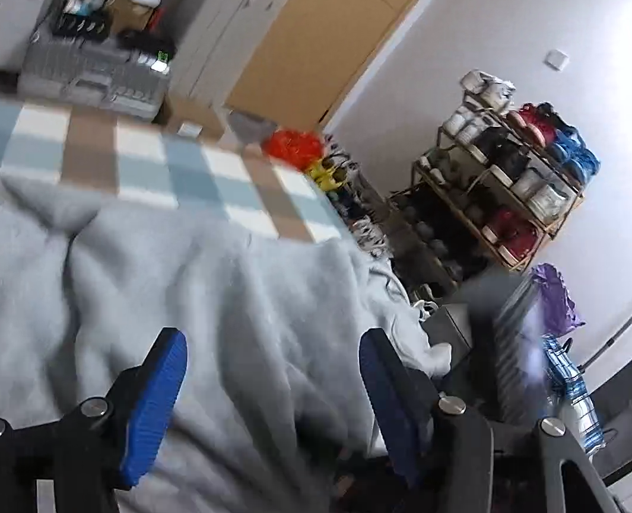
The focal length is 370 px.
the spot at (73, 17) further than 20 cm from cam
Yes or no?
Yes.
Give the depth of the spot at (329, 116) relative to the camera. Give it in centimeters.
202.9 cm.
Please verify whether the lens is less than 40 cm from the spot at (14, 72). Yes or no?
No.
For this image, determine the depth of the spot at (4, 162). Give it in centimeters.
21.8 cm.
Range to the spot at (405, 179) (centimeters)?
172.2 cm.
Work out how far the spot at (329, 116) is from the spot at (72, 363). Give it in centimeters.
207.7 cm.
